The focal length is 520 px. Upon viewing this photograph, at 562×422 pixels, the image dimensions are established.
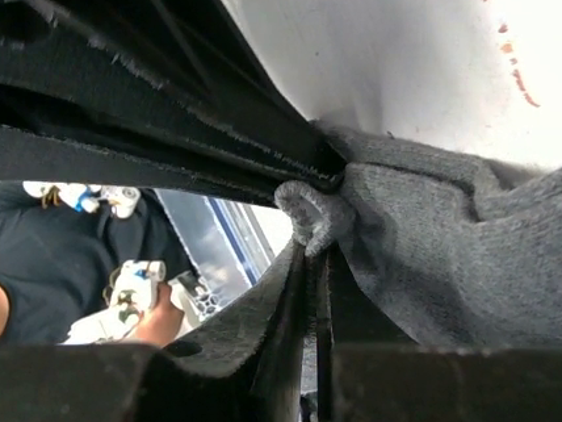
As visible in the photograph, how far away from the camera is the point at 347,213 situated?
0.451ft

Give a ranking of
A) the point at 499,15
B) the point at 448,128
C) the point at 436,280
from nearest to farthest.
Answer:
the point at 499,15 < the point at 448,128 < the point at 436,280

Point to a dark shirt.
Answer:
(47, 250)

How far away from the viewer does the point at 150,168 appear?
0.380ft

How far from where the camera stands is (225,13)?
0.132 m

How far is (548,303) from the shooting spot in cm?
8.5

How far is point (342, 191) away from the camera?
0.453 ft

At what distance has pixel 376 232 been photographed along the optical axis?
13.3 cm

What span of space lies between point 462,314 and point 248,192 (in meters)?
0.057

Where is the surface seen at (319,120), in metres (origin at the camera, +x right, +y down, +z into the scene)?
(0.011, -0.026, 0.147)

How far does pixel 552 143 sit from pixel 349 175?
0.208 ft

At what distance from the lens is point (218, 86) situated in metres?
0.120

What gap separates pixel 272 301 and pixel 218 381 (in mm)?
56

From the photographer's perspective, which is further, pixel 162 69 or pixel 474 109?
pixel 162 69

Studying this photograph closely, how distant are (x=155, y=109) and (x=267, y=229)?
16.5cm

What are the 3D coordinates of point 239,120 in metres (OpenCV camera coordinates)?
(-0.009, -0.020, 0.117)

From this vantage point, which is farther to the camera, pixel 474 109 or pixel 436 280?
pixel 436 280

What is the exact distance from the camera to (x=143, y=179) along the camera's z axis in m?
0.117
